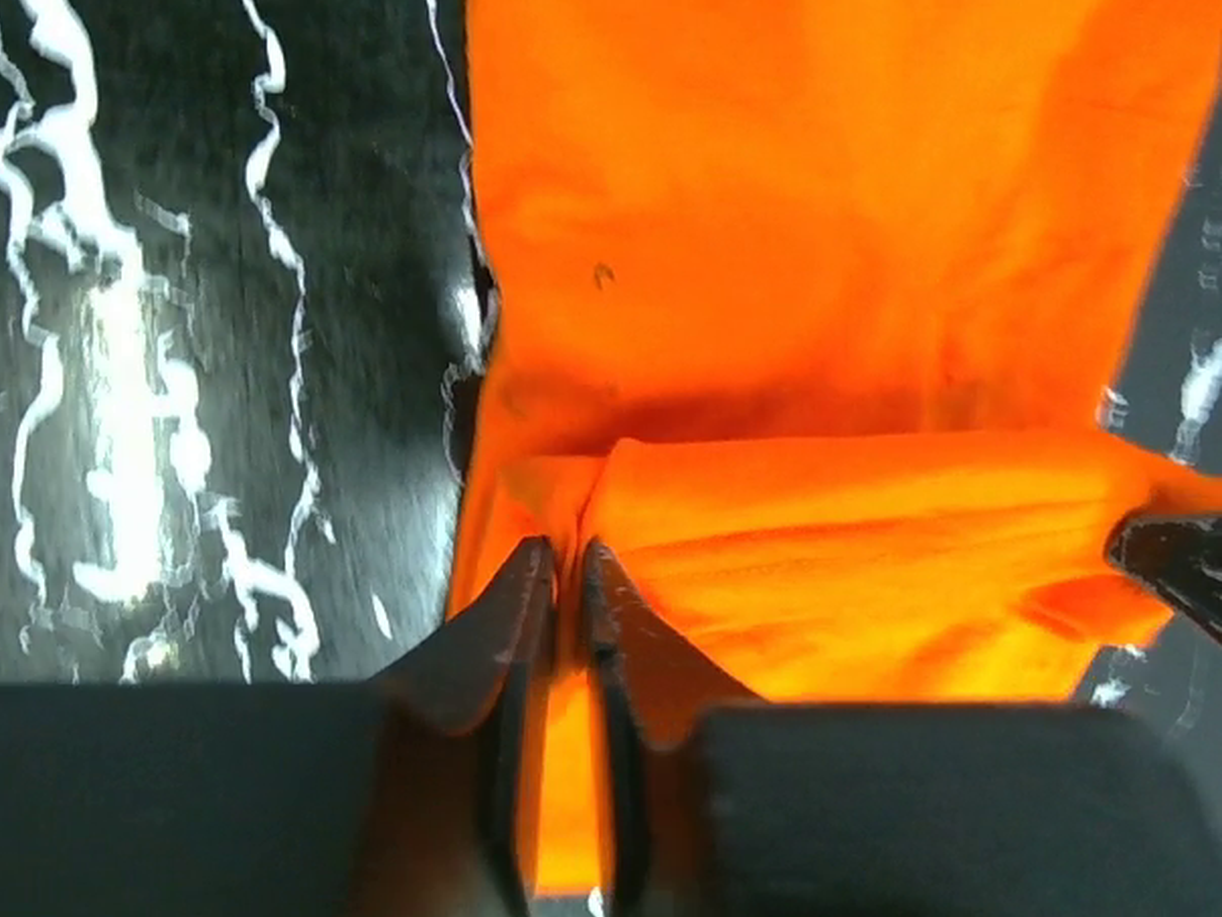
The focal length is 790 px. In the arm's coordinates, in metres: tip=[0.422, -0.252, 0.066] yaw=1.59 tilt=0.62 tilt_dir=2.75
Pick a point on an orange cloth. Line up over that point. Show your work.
Orange cloth: at (824, 225)
Where the gripper would land: (557, 542)
Error right in the picture ≈ 0.072 m
Error up in the picture ≈ 0.061 m
Picture right, in the arm's axes = (cos(yaw), sin(yaw)) = (cos(1.59), sin(1.59)) = (-0.019, 1.000)
Picture up, in the arm's axes = (-sin(yaw), cos(yaw)) = (-1.000, -0.019)
Move = error right · picture right + error up · picture up = 0.072 · (-0.019, 1.000) + 0.061 · (-1.000, -0.019) = (-0.062, 0.071) m
New position = tip + move = (0.422, -0.252) + (-0.062, 0.071) = (0.360, -0.181) m
Length of the move = √((-0.062)² + 0.071²) = 0.094 m
Already lined up (within 0.02 m)? 0.094 ≥ 0.02, so no
